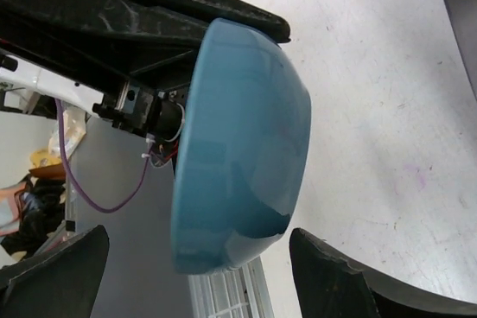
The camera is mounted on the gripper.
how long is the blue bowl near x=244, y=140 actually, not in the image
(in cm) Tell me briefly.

Measured along its longest side, the blue bowl near x=244, y=140 is about 8.9 cm.

